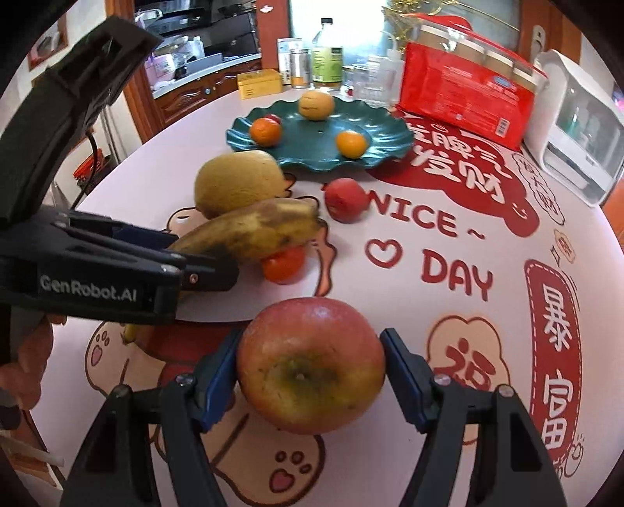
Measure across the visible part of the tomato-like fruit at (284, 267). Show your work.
True size ≈ 3.0 cm
Edges: (264, 275), (305, 259)
Size in the image = √((305 − 264)² + (275 − 259)²) = 44 px
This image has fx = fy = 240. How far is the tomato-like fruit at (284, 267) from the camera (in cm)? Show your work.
Depth = focal length × true size / size in the image = 240 × 3.0 / 44 = 16.4 cm
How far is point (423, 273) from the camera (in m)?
0.167
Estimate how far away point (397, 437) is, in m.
0.106
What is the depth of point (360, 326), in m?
0.095
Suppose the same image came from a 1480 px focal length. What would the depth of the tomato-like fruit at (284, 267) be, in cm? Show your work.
Depth = focal length × true size / size in the image = 1480 × 3.0 / 44 = 100.9 cm
